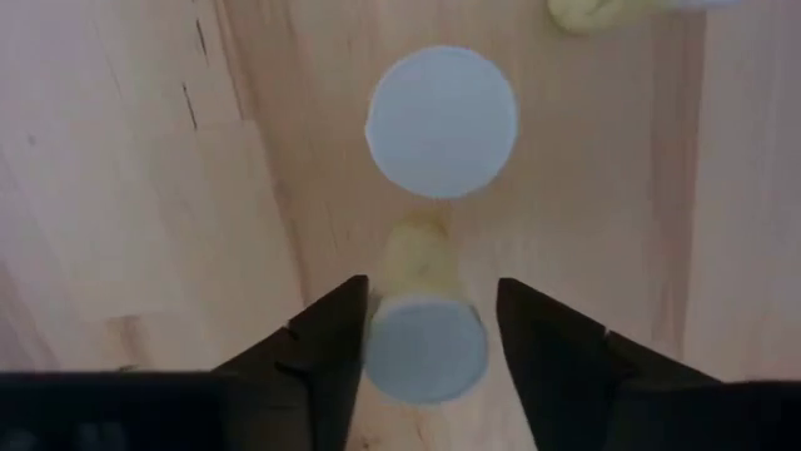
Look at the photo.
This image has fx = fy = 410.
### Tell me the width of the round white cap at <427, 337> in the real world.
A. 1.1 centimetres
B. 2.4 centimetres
B

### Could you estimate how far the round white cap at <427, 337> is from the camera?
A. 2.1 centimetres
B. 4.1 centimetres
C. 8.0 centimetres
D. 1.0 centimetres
C

